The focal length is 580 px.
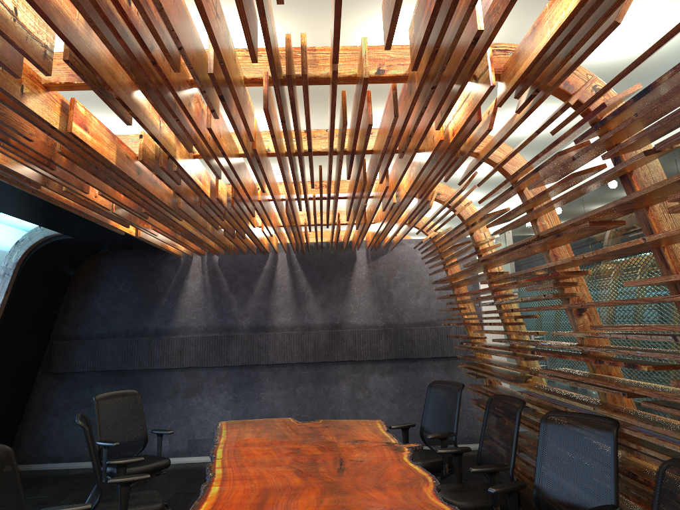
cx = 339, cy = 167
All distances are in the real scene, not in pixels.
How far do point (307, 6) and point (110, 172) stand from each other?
6.49 ft

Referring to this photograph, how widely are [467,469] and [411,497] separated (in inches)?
174

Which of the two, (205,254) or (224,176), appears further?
(205,254)

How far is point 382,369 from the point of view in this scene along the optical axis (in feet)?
28.5

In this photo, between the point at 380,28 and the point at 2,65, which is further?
the point at 380,28

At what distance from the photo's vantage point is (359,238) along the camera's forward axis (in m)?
7.66

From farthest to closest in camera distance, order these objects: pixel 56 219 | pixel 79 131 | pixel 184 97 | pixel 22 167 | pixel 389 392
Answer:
pixel 389 392 → pixel 56 219 → pixel 22 167 → pixel 79 131 → pixel 184 97

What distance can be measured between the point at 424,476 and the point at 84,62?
336 centimetres

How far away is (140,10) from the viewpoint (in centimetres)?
203

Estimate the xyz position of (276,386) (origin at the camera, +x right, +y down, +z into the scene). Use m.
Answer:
(-0.94, 3.22, 8.59)

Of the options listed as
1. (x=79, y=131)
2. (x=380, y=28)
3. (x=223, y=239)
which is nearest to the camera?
(x=79, y=131)

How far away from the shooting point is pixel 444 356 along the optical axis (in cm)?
875

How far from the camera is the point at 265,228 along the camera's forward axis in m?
6.98

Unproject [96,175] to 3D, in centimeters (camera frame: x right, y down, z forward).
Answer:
(-172, 6, 412)

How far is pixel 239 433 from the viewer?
577 cm

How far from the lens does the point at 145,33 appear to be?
2.28 metres

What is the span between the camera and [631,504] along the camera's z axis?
3.98m

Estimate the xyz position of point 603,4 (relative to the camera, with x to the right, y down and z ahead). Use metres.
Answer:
(1.00, -0.62, 2.22)

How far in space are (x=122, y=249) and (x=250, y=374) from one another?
2732mm

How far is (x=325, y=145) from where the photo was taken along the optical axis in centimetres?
440

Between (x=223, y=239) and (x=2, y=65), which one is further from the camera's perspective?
(x=223, y=239)

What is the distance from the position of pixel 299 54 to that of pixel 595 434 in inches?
114

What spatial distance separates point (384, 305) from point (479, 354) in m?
2.03
